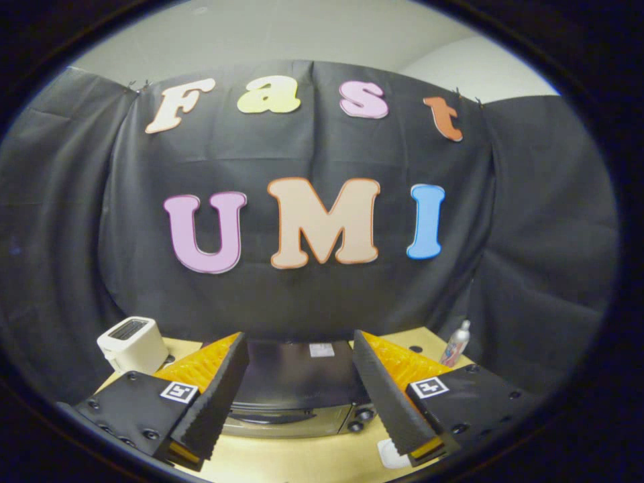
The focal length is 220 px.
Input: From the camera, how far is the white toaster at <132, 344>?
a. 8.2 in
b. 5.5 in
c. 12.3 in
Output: c
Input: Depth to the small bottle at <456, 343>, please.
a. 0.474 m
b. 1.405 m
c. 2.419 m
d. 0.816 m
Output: a
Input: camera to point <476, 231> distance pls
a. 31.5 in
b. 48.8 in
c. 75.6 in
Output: a
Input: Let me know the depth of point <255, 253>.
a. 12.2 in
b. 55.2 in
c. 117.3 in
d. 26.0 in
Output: d
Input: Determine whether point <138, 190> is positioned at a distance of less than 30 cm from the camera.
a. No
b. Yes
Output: a
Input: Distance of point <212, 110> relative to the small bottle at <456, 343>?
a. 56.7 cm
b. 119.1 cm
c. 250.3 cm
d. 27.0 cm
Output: b
